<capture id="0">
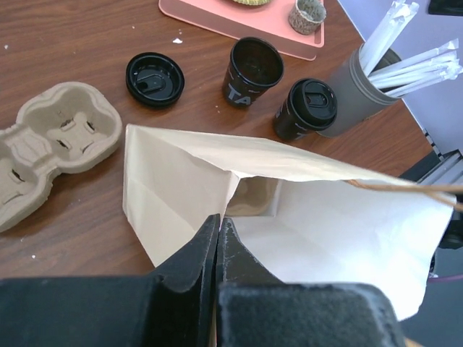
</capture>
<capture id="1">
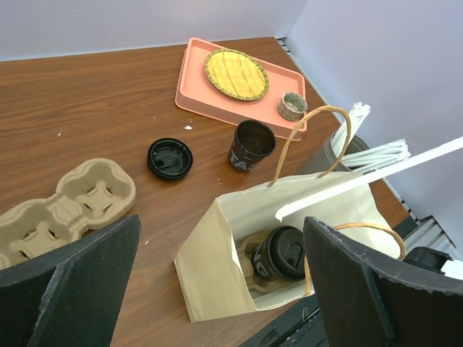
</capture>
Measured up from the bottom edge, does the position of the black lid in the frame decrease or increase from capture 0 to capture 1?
Decrease
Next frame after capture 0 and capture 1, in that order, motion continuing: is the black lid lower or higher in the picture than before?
Lower
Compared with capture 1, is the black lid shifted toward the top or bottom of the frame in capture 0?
Top
